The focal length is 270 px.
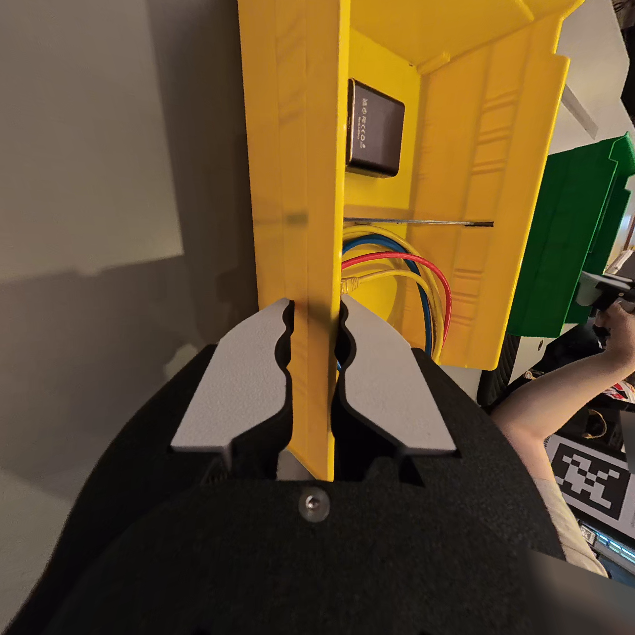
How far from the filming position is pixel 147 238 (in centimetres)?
15.0

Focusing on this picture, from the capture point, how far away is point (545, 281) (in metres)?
0.44

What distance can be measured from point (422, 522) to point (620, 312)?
68.8 centimetres

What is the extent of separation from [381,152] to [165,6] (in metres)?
0.14

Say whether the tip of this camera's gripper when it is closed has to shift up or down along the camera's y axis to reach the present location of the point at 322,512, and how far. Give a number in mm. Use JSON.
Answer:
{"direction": "down", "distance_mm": 45}

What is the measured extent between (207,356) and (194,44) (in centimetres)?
16.9

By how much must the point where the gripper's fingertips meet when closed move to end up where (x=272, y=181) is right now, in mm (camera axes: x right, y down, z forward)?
(-23, -63, -4)

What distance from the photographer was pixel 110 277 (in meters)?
0.14

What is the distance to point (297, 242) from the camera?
13.1 cm

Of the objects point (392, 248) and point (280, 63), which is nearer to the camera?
point (280, 63)

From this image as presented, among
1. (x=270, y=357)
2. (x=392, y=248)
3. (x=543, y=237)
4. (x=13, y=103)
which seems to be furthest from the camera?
(x=543, y=237)

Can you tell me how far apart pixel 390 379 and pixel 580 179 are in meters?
0.52

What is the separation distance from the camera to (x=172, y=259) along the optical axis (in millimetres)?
160

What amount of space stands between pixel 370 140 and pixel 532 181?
13.5 centimetres

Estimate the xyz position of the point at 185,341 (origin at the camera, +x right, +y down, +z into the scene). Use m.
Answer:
(-0.087, 0.016, 0.176)

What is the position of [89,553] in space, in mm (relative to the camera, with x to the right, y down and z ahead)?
(-39, 41, 46)

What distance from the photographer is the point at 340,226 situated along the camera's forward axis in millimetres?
110

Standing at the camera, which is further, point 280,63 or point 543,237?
point 543,237

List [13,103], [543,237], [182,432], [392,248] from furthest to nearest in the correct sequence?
[543,237], [392,248], [13,103], [182,432]

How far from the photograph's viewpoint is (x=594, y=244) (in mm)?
524

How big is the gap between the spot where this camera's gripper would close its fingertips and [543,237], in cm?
47.8

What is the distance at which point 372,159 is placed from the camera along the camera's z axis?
0.20 m

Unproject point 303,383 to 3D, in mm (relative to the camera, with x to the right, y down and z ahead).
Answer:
(-8, 38, 152)

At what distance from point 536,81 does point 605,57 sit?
612mm

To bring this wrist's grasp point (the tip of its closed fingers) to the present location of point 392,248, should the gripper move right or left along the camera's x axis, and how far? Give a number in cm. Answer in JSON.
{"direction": "right", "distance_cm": 6.8}

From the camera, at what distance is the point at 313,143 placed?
0.362ft

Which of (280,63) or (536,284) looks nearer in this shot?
(280,63)
